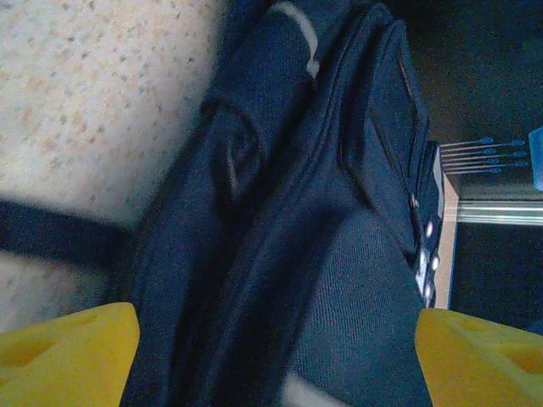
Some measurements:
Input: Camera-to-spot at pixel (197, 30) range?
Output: 206 mm.
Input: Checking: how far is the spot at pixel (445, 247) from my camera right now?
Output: 671 mm.
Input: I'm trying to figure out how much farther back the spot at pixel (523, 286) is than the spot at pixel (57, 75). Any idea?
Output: 518 mm.
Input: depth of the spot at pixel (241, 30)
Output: 233 mm.
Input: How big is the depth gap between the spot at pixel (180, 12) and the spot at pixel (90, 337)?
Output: 124 mm.
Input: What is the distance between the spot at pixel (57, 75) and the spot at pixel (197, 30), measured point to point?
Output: 91 mm.
